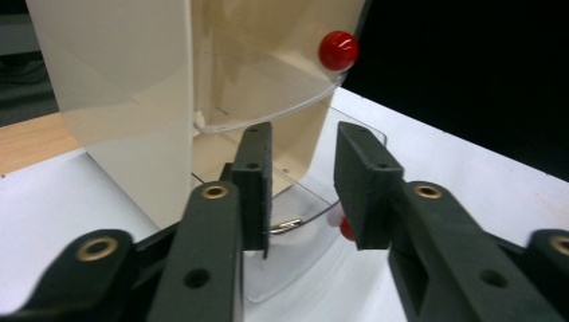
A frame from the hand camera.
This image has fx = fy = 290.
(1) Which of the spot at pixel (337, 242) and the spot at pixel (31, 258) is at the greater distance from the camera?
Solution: the spot at pixel (337, 242)
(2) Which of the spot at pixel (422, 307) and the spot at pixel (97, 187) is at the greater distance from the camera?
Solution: the spot at pixel (97, 187)
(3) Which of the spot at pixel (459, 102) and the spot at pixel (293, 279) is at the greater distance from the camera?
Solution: the spot at pixel (459, 102)
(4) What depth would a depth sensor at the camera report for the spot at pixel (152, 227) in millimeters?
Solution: 197 mm
